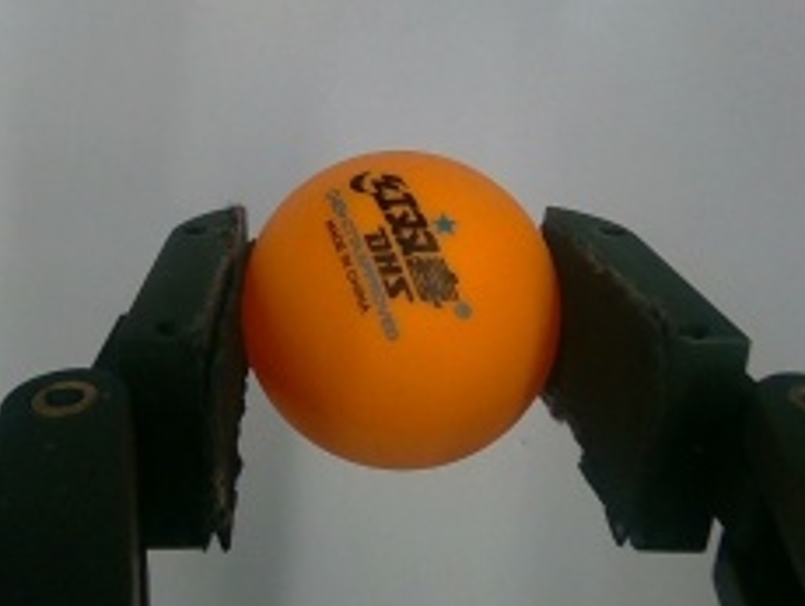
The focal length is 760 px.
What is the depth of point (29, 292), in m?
0.26
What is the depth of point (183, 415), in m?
0.07
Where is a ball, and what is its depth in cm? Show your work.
Pixel: (400, 313)
Edges: (400, 152), (400, 467)
Apparent span = 467 − 152 = 315 px
Real span ≈ 3.1 cm
Distance = focal length × real span / apparent span = 760 × 3.1 / 315 = 7.5 cm
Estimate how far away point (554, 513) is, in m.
0.23
